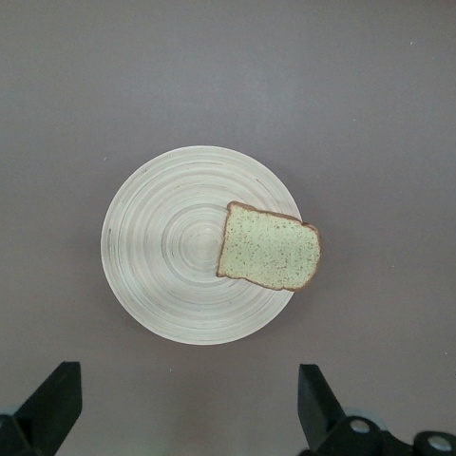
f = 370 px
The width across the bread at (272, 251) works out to 137 millimeters.
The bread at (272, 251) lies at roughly 527 millimeters from the camera.
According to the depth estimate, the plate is 553 millimeters from the camera.
